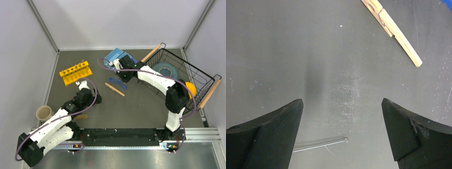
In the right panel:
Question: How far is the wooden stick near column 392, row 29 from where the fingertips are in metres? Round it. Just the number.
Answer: 0.18

